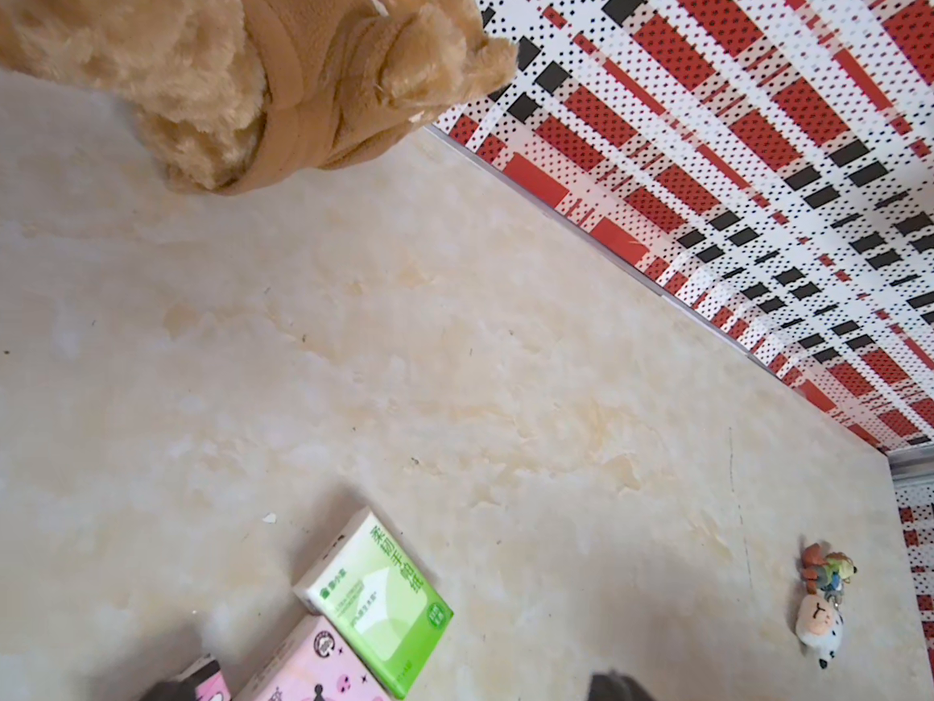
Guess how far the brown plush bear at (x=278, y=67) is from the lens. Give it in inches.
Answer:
about 9.7 inches
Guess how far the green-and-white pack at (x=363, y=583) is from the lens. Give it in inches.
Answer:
about 10.8 inches
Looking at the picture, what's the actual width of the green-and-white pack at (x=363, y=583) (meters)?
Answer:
about 0.051 meters
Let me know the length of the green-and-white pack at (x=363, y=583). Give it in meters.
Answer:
about 0.075 meters
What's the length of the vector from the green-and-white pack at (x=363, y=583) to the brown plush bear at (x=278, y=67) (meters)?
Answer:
about 0.233 meters
